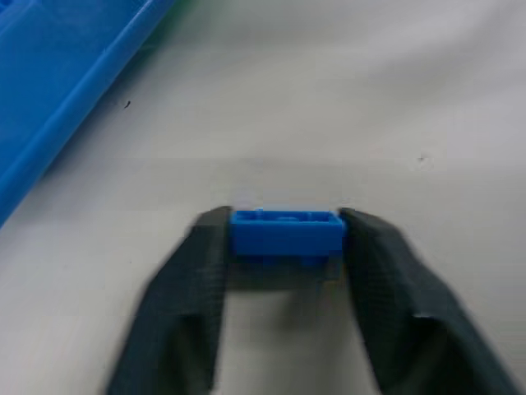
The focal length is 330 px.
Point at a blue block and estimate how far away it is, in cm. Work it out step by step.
Position in the image: (307, 234)
Opposite edges: (286, 256), (288, 212)
Apparent size = sqrt((288 - 286)**2 + (256 - 212)**2) = 44 px
Physical size ~ 1.3 cm
Distance = focal length * physical size / apparent size = 330 * 1.3 / 44 = 9.8 cm
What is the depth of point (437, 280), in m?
0.07
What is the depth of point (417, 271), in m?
0.07
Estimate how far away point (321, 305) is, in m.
0.10
